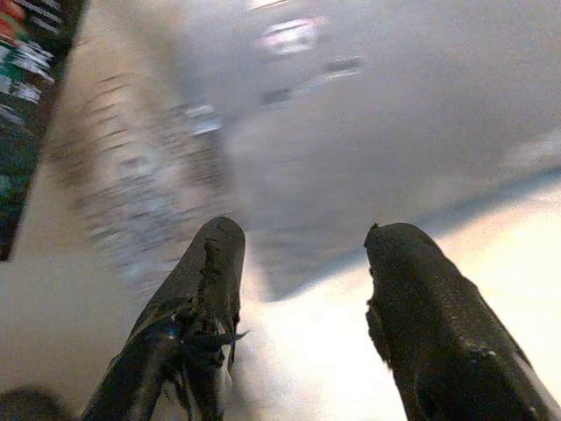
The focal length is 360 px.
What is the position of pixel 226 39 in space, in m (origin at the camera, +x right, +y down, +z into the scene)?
(-0.040, -0.124, 0.259)

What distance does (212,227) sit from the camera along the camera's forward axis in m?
0.092

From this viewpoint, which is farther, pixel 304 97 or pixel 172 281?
pixel 304 97

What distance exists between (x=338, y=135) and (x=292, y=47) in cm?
7.0

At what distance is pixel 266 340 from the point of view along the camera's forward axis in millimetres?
284

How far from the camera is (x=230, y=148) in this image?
276 millimetres

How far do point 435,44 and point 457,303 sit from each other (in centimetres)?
24.3

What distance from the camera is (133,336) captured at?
64mm

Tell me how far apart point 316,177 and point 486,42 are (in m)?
0.159

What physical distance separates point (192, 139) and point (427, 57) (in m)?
0.190

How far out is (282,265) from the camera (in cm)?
30.4

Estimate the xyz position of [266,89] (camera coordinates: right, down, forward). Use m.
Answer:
(-0.011, -0.085, 0.255)

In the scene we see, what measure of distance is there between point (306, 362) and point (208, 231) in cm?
21.3

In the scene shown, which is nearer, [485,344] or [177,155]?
[485,344]

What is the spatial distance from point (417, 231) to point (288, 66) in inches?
7.67

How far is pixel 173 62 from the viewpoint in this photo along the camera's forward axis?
11.22 inches

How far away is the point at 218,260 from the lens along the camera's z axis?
0.256 feet

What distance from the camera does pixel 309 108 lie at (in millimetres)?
255

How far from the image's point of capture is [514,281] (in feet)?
0.921

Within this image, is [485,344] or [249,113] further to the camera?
[249,113]

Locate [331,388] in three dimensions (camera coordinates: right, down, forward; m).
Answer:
(0.036, 0.129, 0.249)
